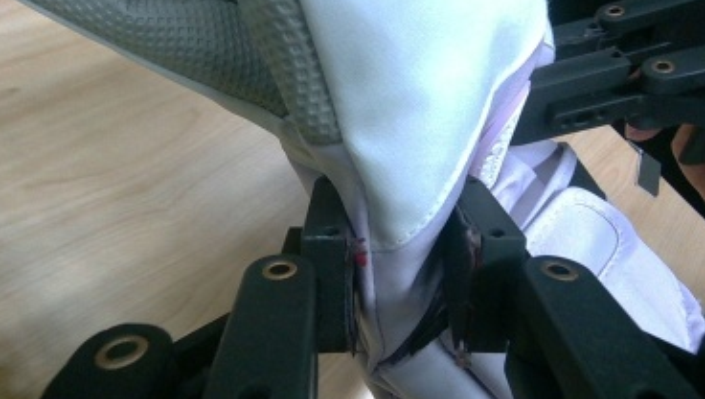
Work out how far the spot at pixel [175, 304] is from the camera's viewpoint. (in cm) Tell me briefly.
It's roughly 21.1 centimetres from the lens.

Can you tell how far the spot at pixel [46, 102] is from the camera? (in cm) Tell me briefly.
Somewhere near 23.4 centimetres.

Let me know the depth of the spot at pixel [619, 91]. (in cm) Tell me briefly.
Somewhere near 11.9 centimetres.

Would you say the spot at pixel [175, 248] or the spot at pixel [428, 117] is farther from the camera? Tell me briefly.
The spot at pixel [175, 248] is further.

